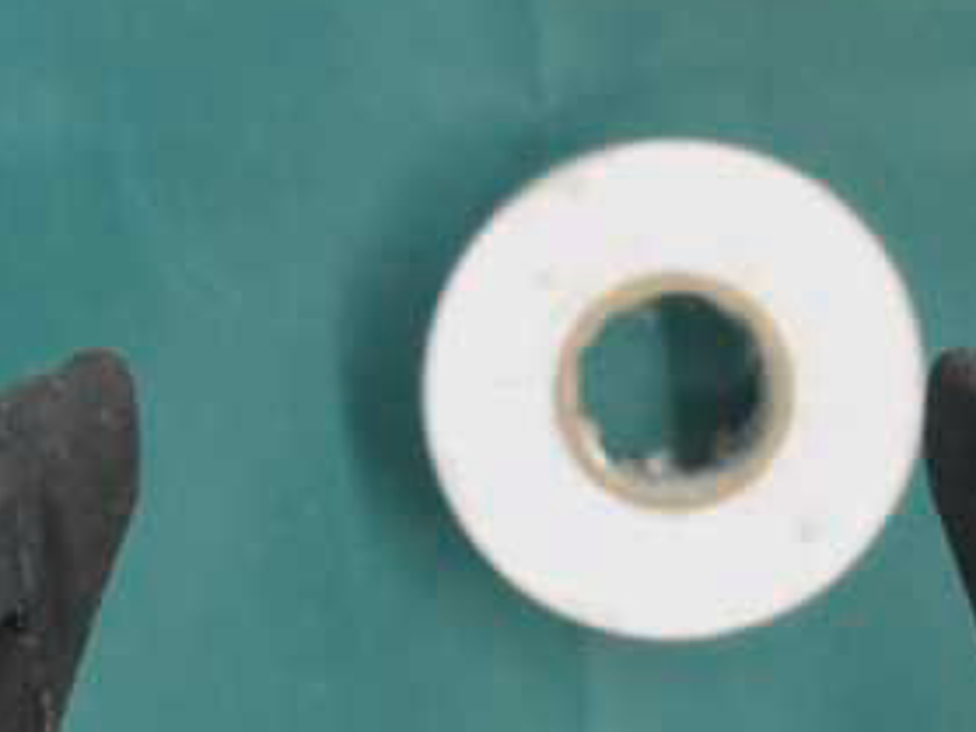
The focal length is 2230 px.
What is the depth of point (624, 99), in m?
0.35
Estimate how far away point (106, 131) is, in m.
0.35
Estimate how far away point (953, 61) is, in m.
0.35
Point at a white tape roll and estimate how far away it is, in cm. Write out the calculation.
Location: (631, 548)
Edge pixels: (656, 639), (691, 146)
Span in the image = √((691 − 656)² + (639 − 146)²) = 494 px
Actual span ≈ 7.5 cm
Distance from the camera = focal length × actual span ÷ span in the image = 2230 × 7.5 ÷ 494 = 33.9 cm
